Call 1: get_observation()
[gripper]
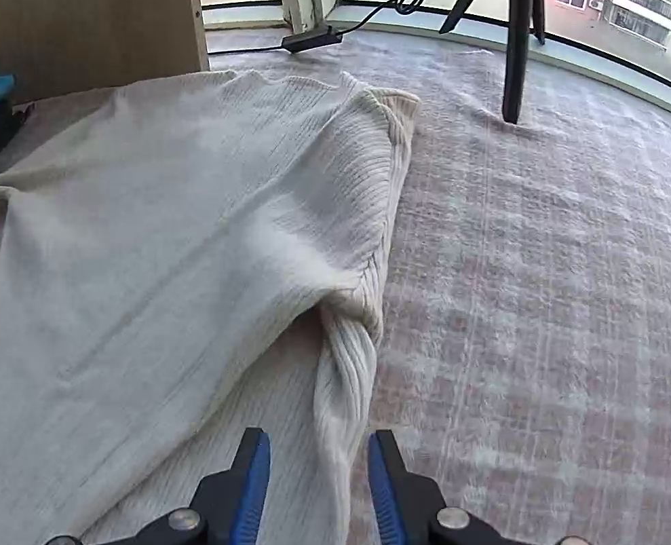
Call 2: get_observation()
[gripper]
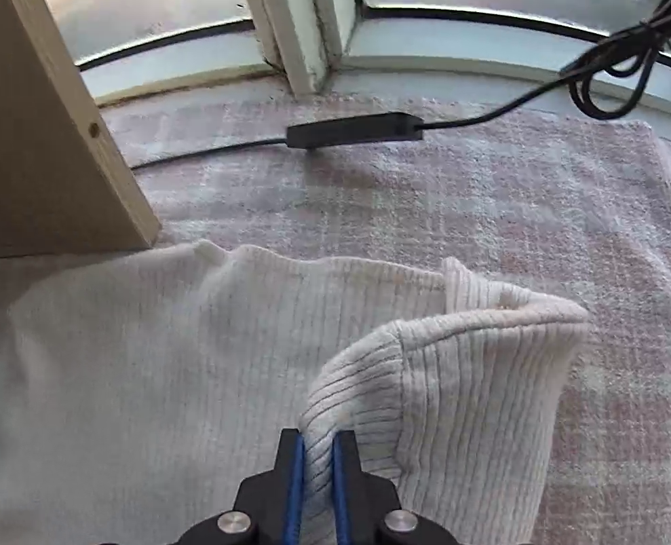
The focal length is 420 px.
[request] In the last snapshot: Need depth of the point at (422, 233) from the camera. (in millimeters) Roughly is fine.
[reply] 179 mm.
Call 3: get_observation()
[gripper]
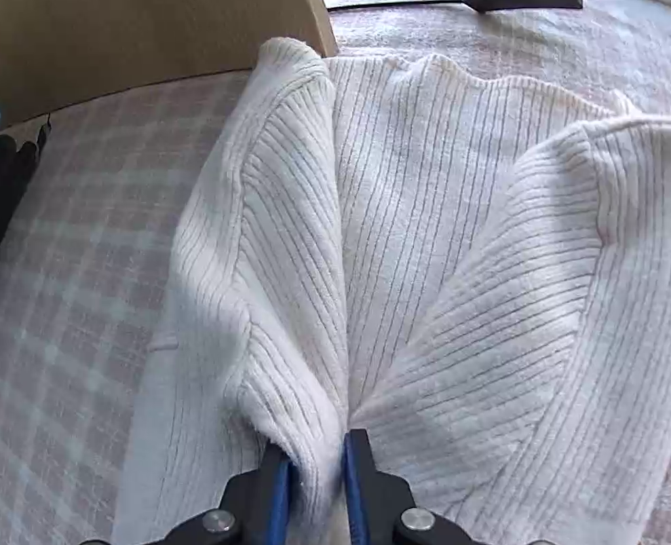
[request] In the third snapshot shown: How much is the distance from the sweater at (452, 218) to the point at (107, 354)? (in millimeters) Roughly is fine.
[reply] 175 mm.
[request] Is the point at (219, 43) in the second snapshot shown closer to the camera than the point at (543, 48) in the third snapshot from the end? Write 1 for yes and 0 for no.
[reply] 1
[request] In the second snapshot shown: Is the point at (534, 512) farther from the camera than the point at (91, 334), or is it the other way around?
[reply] The point at (91, 334).
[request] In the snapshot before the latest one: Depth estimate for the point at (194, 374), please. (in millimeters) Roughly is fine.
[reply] 164 mm.
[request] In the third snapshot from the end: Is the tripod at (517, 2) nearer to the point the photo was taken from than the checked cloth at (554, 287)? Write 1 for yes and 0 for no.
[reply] 0
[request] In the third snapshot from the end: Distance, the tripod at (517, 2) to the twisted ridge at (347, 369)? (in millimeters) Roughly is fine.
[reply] 315 mm.
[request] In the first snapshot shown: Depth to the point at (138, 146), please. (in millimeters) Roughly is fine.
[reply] 322 mm.
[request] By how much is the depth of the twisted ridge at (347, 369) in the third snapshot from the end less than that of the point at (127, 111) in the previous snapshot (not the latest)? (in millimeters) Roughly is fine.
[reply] 67 mm.
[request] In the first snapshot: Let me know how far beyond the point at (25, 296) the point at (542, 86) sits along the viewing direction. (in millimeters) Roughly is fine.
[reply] 128 mm.
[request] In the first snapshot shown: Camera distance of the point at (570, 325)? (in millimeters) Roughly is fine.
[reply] 211 mm.
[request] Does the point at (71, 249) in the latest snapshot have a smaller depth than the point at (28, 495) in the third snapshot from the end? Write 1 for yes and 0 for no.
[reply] 0
